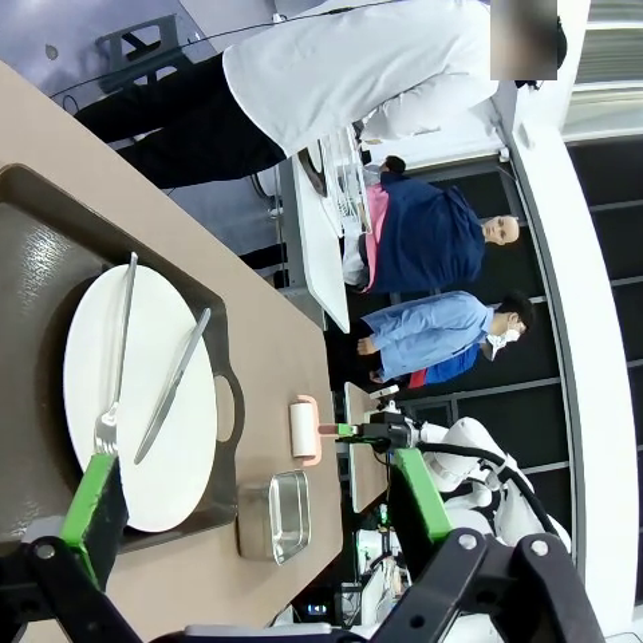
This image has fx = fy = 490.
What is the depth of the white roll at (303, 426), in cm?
95.2
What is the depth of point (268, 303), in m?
0.895
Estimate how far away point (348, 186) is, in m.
1.865
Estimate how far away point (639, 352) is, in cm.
349.0
